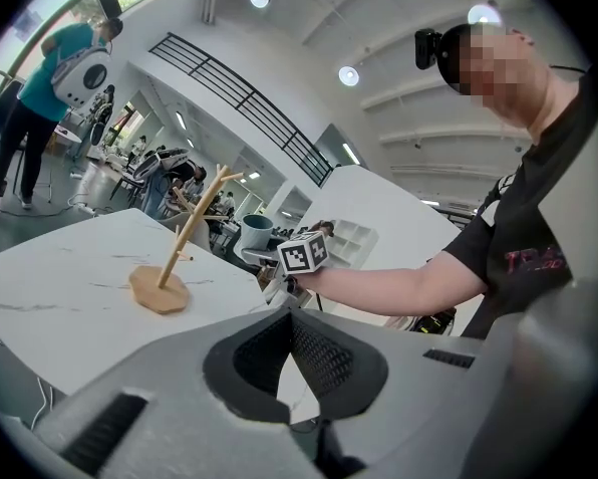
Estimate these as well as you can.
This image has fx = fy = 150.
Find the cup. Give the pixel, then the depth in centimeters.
[258, 230], 34 centimetres
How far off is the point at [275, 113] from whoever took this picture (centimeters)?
Around 309 centimetres.
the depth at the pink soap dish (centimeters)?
I can't answer that: there isn't a pink soap dish in the photo.
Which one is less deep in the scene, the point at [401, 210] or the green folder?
I don't see any green folder in this image.
